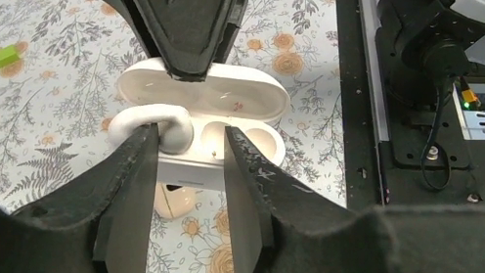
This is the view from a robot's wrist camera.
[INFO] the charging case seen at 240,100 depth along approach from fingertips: 0.016 meters
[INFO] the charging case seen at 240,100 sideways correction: 0.019 meters right
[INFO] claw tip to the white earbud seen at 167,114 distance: 0.011 meters
